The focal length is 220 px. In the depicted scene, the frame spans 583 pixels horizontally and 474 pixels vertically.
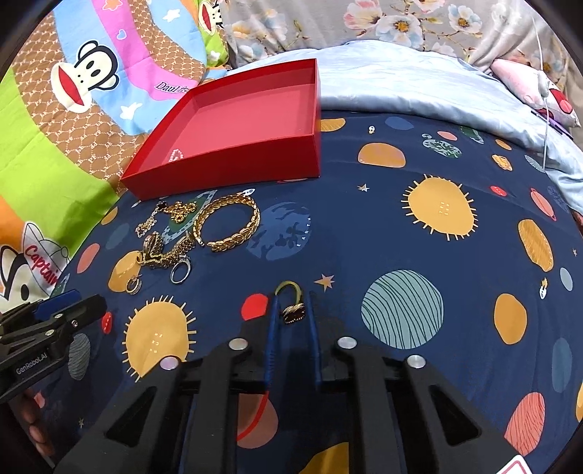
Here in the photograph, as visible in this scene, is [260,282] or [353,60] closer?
[260,282]

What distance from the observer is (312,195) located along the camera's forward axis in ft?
0.597

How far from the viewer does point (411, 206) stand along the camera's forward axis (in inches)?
6.18

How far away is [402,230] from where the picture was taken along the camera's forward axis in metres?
0.145

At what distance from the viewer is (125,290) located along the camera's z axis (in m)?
0.156

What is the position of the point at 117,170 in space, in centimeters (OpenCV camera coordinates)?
(-30.0, -12.8, 28.5)

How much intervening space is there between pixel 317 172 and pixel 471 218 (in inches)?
5.47

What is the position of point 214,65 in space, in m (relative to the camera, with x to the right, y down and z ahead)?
(-0.317, -0.727, 0.658)

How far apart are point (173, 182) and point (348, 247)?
19.1cm

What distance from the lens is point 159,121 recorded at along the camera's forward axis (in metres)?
0.344

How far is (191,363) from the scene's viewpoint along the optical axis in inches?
2.75

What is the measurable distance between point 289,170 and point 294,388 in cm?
16.8

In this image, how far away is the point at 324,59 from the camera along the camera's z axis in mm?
610

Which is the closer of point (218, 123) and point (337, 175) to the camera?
point (337, 175)

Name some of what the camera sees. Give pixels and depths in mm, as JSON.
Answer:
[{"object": "dark charm", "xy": [294, 313], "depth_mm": 123}, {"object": "planet-print bedsheet", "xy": [401, 219], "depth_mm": 151}]

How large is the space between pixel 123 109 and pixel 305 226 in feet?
1.706

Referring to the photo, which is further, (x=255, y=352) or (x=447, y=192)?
(x=447, y=192)

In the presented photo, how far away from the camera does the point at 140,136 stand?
13.11 inches
